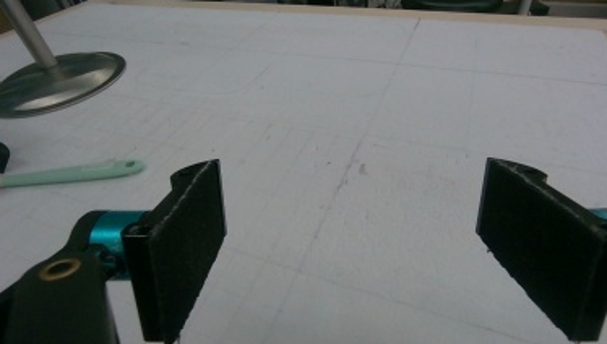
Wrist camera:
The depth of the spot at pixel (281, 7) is 20.9 inches.
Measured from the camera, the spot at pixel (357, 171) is 9.7 inches away.
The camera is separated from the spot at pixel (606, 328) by 6.1 inches.
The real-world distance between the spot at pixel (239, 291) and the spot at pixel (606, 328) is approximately 6.8 inches.
